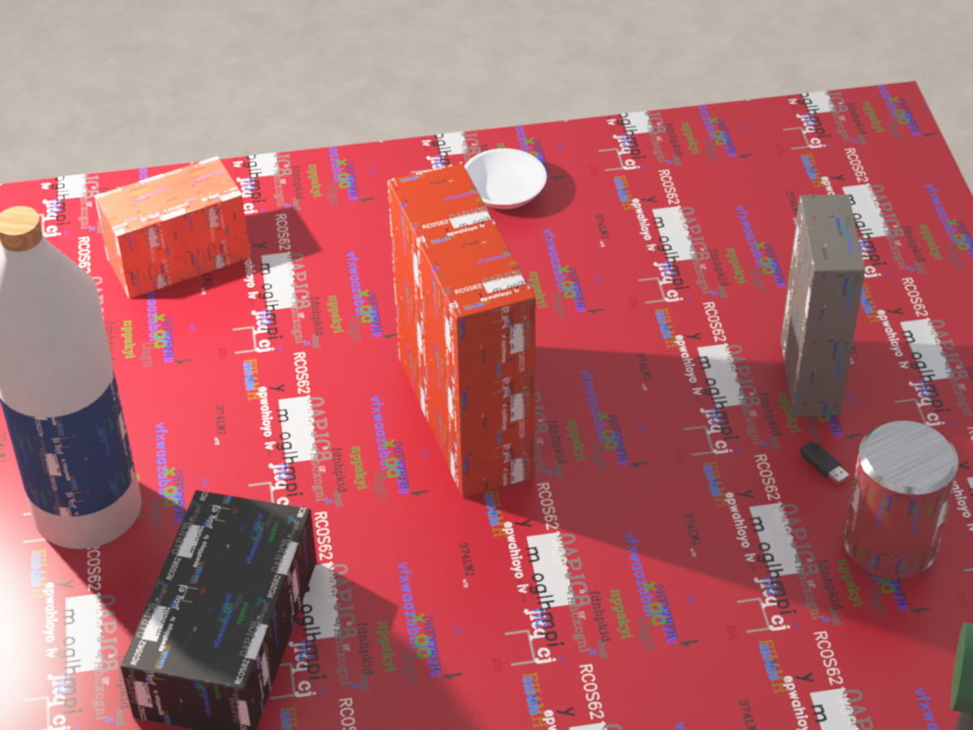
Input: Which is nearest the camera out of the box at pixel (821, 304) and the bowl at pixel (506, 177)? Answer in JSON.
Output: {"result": "box"}
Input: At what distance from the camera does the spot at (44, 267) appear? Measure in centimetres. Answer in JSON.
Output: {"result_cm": 142}
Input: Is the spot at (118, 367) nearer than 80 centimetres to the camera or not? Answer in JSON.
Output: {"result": false}
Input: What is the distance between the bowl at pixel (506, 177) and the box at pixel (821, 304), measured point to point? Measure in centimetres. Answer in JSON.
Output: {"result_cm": 41}
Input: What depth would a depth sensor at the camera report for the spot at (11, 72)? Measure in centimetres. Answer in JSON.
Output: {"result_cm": 355}
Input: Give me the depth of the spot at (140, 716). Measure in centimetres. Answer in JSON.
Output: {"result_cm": 148}
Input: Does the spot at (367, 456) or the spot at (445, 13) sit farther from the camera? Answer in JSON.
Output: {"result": "spot at (445, 13)"}
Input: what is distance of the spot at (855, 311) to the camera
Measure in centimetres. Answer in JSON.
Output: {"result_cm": 160}
